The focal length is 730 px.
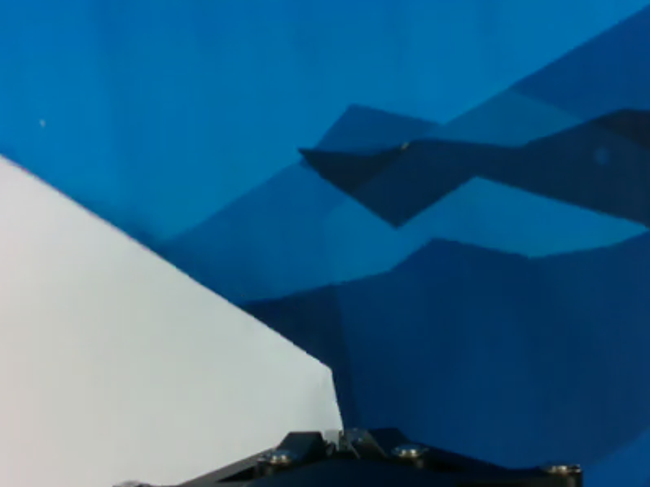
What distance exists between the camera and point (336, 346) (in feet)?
1.135

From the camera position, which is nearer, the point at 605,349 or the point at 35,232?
the point at 35,232

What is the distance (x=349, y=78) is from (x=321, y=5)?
3.5 cm

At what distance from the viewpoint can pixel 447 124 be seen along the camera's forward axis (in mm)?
343

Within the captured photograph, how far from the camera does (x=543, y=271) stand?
34.9cm

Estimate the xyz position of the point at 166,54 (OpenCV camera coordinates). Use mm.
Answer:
(-71, -85, 337)

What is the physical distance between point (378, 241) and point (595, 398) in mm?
130

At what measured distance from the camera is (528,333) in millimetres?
350

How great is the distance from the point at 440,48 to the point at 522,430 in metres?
0.186

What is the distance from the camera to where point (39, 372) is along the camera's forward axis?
1.051 feet

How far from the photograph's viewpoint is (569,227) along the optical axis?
1.142 ft

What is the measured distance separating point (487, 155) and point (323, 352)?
0.121 meters

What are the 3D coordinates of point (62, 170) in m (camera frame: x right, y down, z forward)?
(-0.118, -0.033, 0.337)

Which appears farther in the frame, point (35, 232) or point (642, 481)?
point (642, 481)

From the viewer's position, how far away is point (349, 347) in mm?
346

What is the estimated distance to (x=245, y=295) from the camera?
13.51 inches

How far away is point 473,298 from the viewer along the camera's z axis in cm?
34.8

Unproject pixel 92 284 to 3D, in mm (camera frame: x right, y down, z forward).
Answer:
(-101, 18, 322)

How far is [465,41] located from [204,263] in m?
0.159

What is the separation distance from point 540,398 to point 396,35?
0.608 feet
